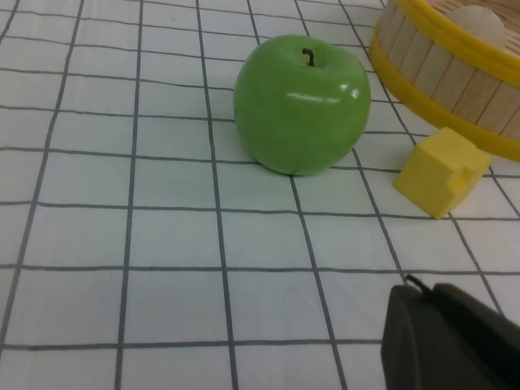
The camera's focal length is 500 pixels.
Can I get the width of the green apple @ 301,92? I'd put it at 7.6 centimetres.
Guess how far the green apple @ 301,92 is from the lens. Roughly 25.9 centimetres from the viewpoint.
